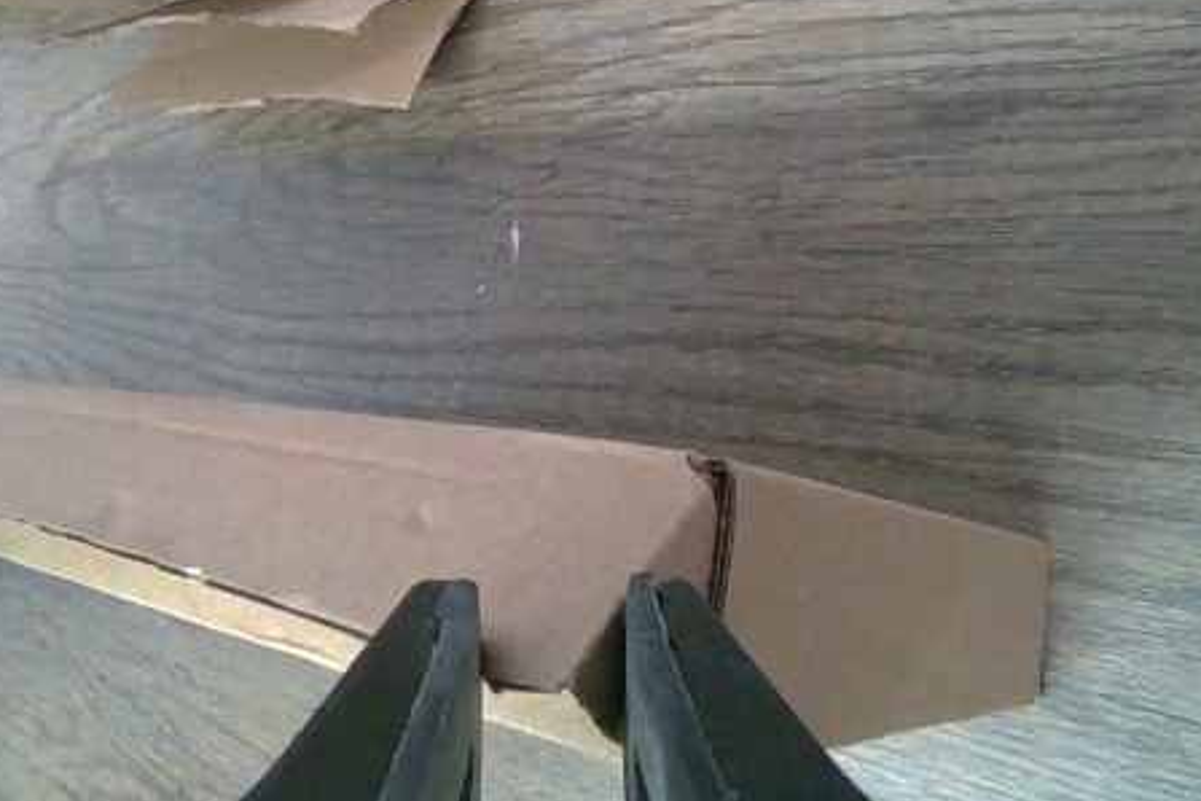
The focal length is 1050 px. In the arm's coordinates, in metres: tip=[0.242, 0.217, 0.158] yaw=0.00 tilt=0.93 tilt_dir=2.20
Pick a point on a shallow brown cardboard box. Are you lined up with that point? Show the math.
Shallow brown cardboard box: pixel (275, 525)
Where the gripper would land if lowered vertically: (552, 642)
Offset right in the picture ~ -0.041 m
Offset up in the picture ~ 0.011 m
Picture right, in the arm's axes = (cos(yaw), sin(yaw)) = (cos(0.00), sin(0.00)) = (1.000, 0.000)
Picture up, in the arm's axes = (-sin(yaw), cos(yaw)) = (0.000, 1.000)
Move = offset right * picture right + offset up * picture up = -0.041 * (1.000, 0.000) + 0.011 * (0.000, 1.000) = (-0.041, 0.011) m
Target = tip + move = (0.242, 0.217) + (-0.041, 0.011) = (0.201, 0.228) m
Length of the move = sqrt((-0.041)**2 + 0.011**2) = 0.042 m
Lined up (within 0.02 m)? 0.042 >= 0.02, so no
